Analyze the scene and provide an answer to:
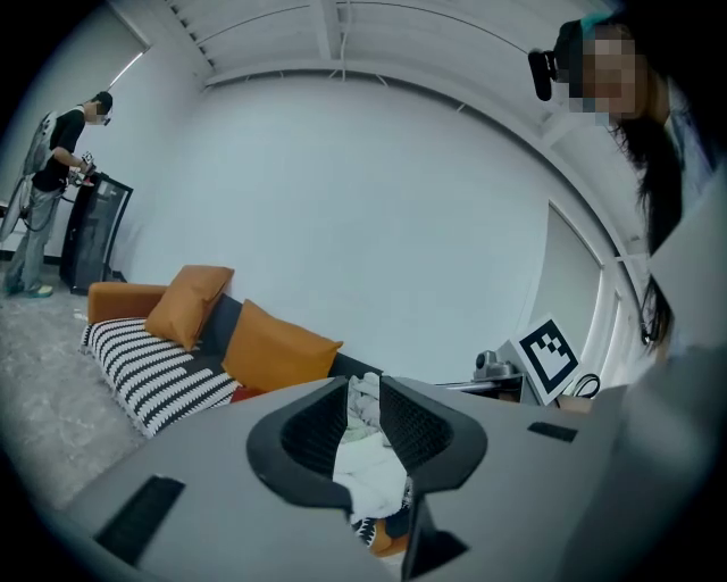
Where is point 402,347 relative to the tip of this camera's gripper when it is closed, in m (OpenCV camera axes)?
(0.195, 0.234, 0.773)

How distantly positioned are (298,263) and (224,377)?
68.2 centimetres

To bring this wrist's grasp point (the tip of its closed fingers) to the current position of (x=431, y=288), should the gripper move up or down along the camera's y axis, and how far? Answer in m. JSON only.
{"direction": "up", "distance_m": 0.081}

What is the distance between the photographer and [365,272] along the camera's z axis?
883 millimetres

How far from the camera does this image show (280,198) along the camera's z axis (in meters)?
0.903

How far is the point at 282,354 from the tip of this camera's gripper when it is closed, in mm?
677

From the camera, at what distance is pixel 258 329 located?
0.679 metres

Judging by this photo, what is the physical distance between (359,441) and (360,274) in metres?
0.714

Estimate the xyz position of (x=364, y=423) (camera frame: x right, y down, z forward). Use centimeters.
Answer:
(-0.1, 47.0, 53.7)

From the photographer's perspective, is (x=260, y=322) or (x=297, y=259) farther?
(x=297, y=259)

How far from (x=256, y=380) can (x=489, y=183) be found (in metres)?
1.680

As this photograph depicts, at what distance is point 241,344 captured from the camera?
0.671 m

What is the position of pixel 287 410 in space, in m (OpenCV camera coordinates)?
(-0.035, 0.053, 0.065)

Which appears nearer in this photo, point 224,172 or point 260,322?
point 260,322

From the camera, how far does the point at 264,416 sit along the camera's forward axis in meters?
0.059

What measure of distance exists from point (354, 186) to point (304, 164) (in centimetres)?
38.2

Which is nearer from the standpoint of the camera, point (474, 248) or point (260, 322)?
point (260, 322)

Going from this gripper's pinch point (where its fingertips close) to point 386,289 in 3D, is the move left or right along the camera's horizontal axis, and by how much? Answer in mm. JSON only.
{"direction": "right", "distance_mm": 107}

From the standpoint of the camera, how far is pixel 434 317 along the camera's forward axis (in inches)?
34.52

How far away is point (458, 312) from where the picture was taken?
0.873 m

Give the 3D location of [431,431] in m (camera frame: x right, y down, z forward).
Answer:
(0.030, 0.062, 0.062)

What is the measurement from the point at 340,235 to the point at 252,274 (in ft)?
1.818

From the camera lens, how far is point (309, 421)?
7.1 centimetres

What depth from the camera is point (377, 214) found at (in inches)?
34.58

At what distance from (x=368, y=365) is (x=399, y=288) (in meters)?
0.442
